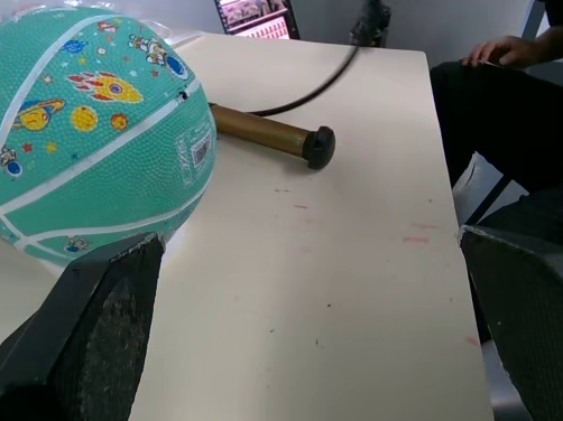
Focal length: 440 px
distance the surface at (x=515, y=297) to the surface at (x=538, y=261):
1.0cm
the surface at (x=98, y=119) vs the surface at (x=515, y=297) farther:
the surface at (x=98, y=119)
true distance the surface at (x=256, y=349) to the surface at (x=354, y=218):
15.3cm
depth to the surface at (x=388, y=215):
38.1cm
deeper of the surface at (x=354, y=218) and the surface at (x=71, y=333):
the surface at (x=354, y=218)
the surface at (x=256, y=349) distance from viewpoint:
26.3cm
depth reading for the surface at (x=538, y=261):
7.6cm
